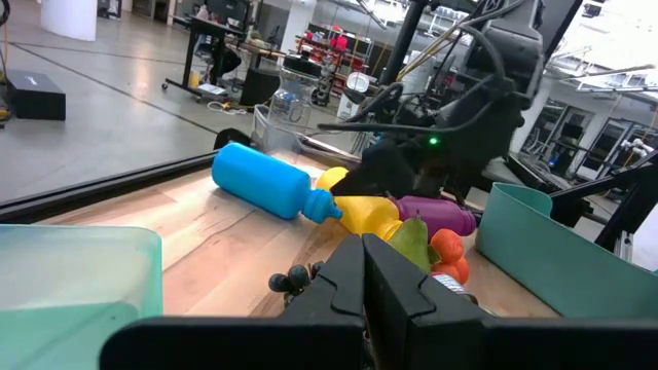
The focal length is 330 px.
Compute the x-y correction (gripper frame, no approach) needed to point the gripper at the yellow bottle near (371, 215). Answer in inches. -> The sideways and vertical offset from the gripper's axis to the yellow bottle near (371, 215) is 1.7 inches to the right and 5.5 inches down.
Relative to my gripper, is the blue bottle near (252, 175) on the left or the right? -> With the gripper as reference, the blue bottle near (252, 175) sits to the left.
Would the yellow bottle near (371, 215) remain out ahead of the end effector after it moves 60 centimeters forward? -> No.
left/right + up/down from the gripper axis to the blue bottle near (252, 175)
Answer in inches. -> Aligning the claw with the blue bottle near (252, 175) in gripper coordinates takes 4.9 inches to the left and 3.5 inches down.
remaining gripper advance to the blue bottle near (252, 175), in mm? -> In the pointing direction, the distance still to close between the jaws and the blue bottle near (252, 175) is 352 millimeters.
